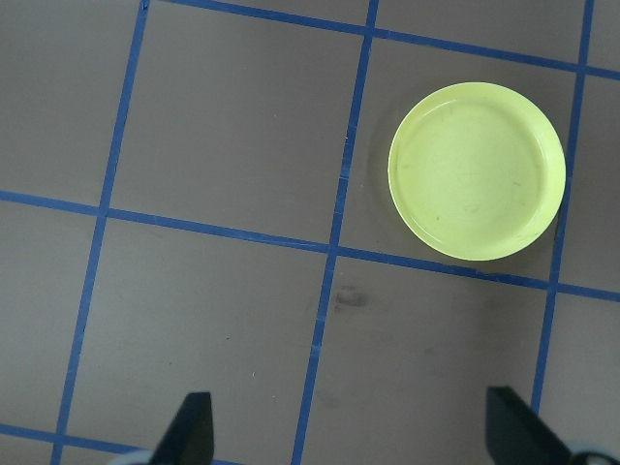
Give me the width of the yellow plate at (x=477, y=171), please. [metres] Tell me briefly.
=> The yellow plate at (x=477, y=171) is approximately 0.184 m in width.
